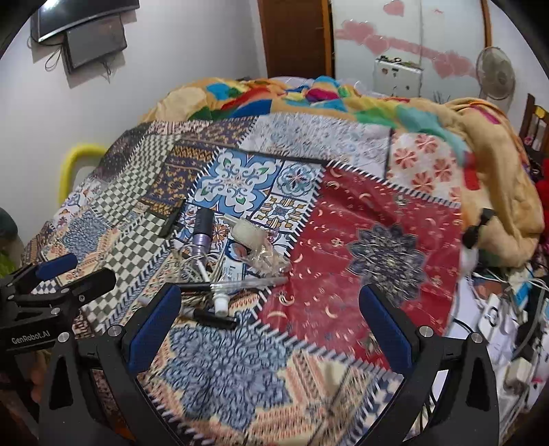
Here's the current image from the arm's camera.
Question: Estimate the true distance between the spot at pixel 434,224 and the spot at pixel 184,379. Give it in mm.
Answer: 362

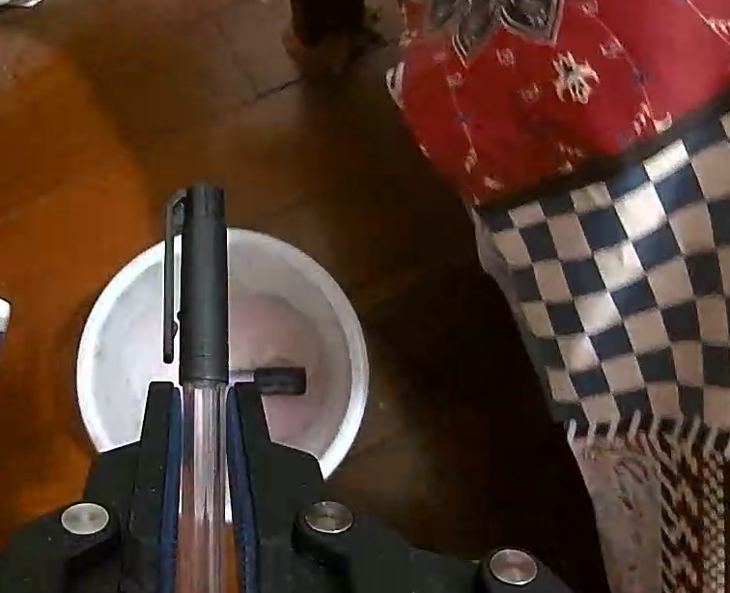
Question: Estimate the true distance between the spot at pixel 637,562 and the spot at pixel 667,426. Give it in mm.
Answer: 71

